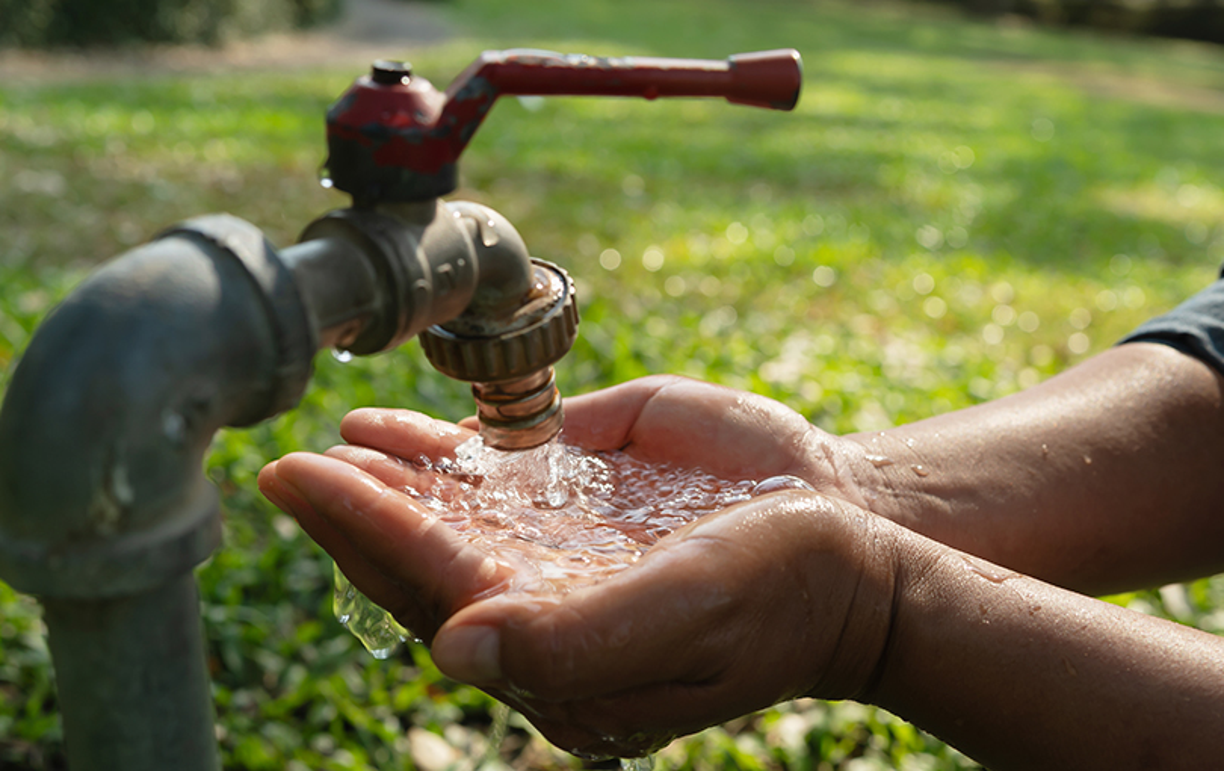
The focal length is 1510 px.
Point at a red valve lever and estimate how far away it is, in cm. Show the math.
Location: (437, 127)
Endpoints: (328, 141), (795, 55)
Span in the image = √((795 − 328)² + (141 − 55)²) = 475 px
Real span ≈ 10.5 cm
Distance = focal length × real span / span in the image = 1510 × 10.5 / 475 = 33.4 cm
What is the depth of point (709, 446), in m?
0.49
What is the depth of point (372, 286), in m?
0.32
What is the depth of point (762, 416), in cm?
49.4
